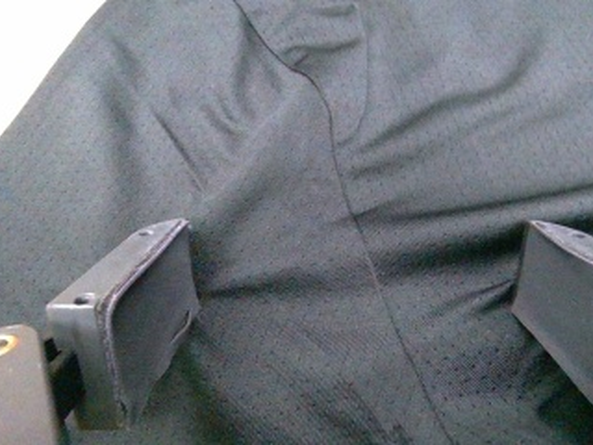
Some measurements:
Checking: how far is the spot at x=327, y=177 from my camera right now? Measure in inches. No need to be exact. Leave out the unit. 5
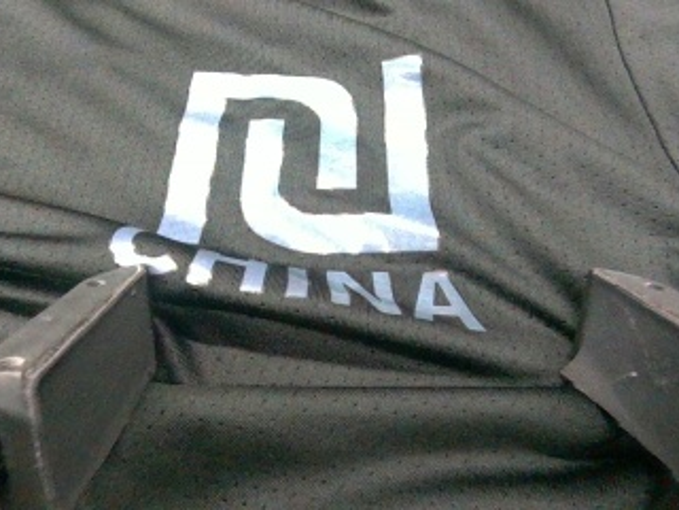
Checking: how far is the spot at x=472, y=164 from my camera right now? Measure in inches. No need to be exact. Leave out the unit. 5
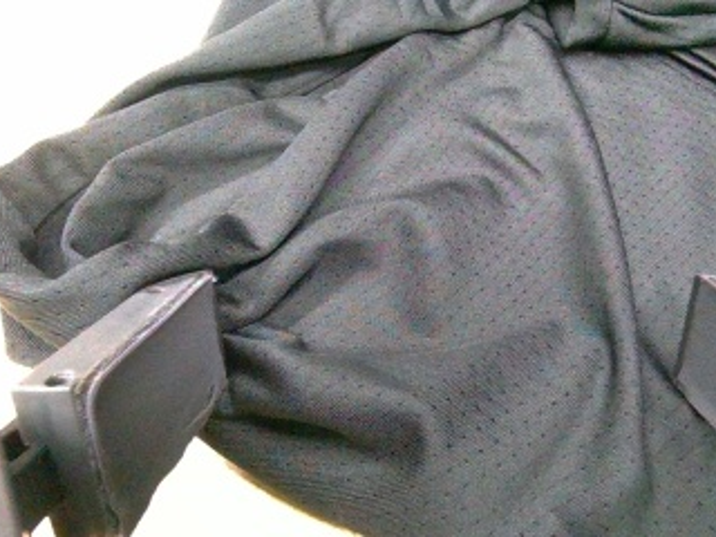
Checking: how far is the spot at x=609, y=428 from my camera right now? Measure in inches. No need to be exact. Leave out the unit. 3
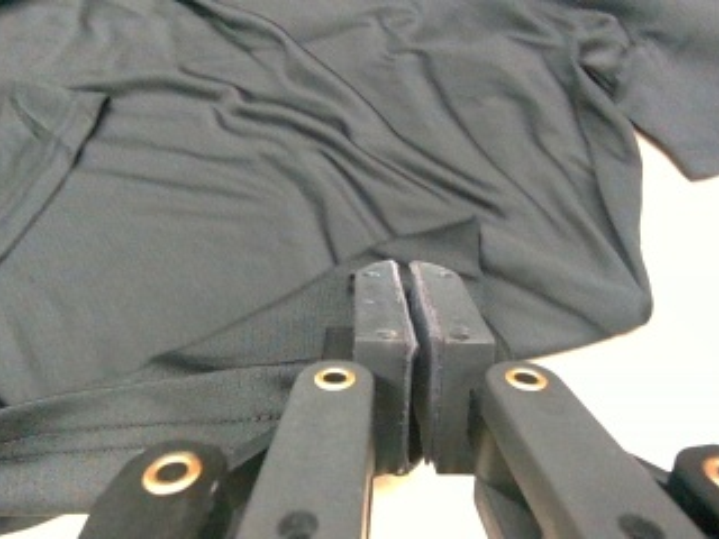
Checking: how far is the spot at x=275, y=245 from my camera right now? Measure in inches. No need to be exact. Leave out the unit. 8
